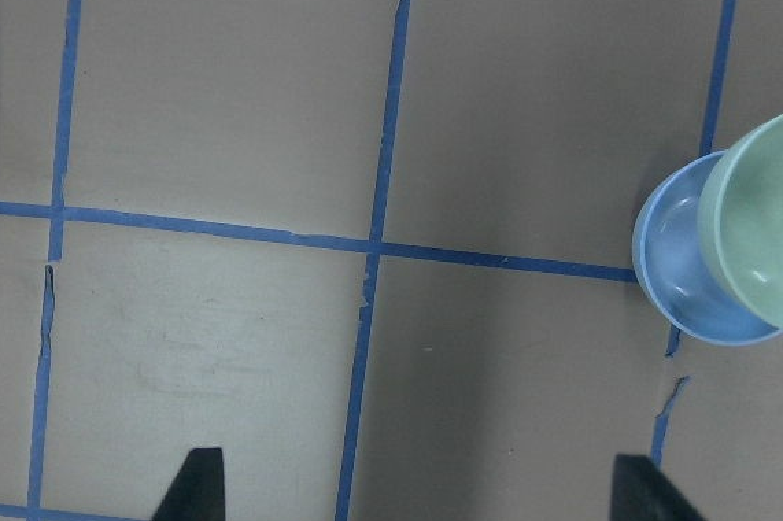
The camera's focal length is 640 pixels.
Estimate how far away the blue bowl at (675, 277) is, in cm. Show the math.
Physical size: about 12.4 cm
Opposite edges: (668, 177), (721, 343)
Apparent size = sqrt((721 - 668)^2 + (343 - 177)^2) = 174 px
Distance = focal length * physical size / apparent size = 640 * 12.4 / 174 = 45.6 cm
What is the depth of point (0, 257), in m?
0.490
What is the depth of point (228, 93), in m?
0.479
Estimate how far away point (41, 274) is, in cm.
49.1
